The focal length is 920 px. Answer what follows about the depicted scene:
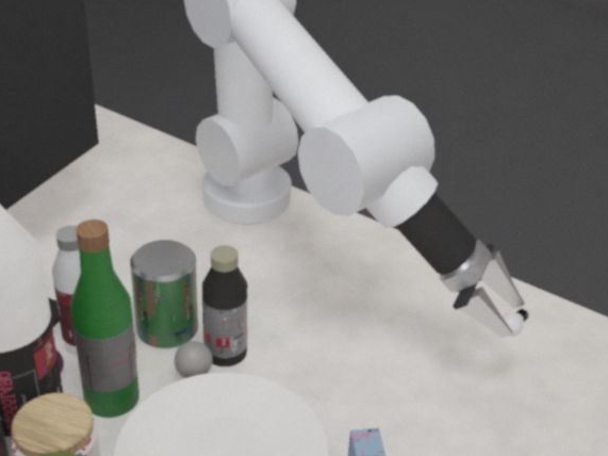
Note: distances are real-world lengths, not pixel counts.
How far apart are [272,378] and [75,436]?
0.27m

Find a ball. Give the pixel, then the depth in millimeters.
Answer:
(193, 359), 1011 millimeters

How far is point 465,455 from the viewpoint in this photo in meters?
0.97

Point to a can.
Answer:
(164, 293)

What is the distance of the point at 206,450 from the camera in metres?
0.95

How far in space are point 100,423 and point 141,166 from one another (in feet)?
1.64

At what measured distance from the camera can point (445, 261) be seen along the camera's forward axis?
37.56 inches

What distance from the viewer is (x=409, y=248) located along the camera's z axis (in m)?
1.25

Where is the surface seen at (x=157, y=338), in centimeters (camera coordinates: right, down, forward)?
(-16.9, 12.7, 105.9)

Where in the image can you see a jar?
[55,432]

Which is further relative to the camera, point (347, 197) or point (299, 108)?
point (299, 108)

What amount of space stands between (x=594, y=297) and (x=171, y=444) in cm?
170.3

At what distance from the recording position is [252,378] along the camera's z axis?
1010mm

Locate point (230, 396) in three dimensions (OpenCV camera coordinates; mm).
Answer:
(-80, 184, 1003)

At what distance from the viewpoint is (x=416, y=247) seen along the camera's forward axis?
0.96 meters

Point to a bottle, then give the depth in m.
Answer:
(225, 308), 1.001 m

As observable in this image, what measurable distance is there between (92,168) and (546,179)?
1826mm

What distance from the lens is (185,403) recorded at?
992 millimetres

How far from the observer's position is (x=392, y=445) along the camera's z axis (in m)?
0.97
